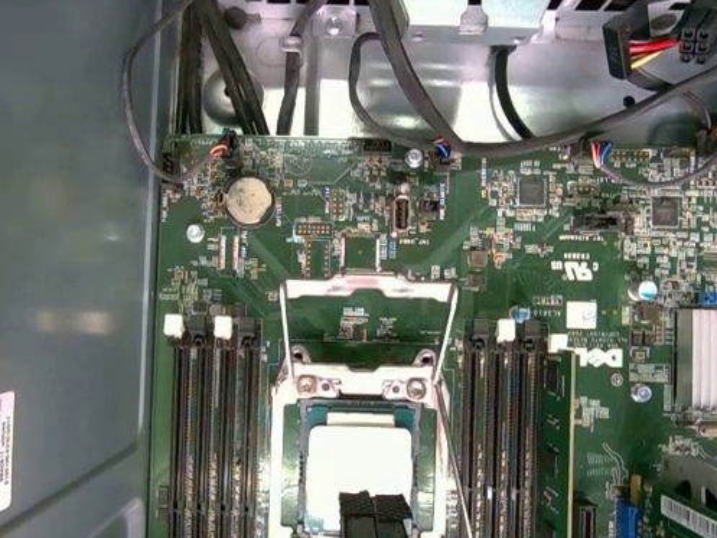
Q1. dist the surface at (179,51) to the cpu cover @ (370,284), in millimetres?
A1. 142 millimeters

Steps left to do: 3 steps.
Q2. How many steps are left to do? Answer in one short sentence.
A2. There are 3 steps left to do.

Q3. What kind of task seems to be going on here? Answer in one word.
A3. Assembly

Q4. Give me the range from the camera to the cpu cover @ (370,284). In millimetres, please.
A4. 242 millimeters

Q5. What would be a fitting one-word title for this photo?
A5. Electronics

Q6. What's the camera depth reading for the surface at (94,277), in millimetres?
A6. 192 millimeters

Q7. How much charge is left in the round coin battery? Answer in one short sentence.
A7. The photo can't show how much charge the battery has left.

